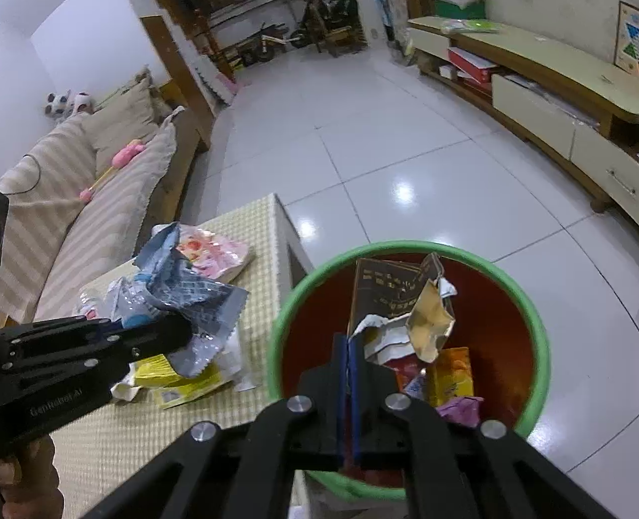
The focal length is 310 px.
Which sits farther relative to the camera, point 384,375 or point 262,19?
point 262,19

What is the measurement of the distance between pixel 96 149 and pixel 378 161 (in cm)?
158.6

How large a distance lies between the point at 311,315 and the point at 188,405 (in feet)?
0.582

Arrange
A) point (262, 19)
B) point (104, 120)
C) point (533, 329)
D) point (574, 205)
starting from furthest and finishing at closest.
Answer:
1. point (262, 19)
2. point (104, 120)
3. point (574, 205)
4. point (533, 329)

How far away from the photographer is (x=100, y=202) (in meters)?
1.089

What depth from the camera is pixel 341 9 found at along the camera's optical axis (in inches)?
85.37

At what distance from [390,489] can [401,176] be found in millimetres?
1072

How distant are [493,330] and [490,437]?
27.4 centimetres

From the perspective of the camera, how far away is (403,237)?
0.912 metres

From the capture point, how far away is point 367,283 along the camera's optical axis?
15.0 centimetres

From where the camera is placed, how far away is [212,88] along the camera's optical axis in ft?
8.038

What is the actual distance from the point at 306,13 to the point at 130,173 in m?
2.873

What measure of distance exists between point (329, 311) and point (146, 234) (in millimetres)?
895

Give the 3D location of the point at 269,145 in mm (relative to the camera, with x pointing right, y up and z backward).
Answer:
(-289, 640, -1638)

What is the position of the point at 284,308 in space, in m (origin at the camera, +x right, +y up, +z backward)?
(-0.033, -0.046, -0.286)

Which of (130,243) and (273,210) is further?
(130,243)

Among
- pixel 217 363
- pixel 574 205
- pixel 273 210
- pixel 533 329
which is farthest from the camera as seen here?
pixel 574 205

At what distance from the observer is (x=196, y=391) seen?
0.289m

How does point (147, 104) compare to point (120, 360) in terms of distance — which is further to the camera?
point (147, 104)

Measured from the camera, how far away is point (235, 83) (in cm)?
296.0

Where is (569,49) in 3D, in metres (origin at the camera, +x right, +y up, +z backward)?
(0.969, 0.865, -0.693)

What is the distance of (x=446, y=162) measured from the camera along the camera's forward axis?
1061 millimetres

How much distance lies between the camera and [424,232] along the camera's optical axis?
0.895 m
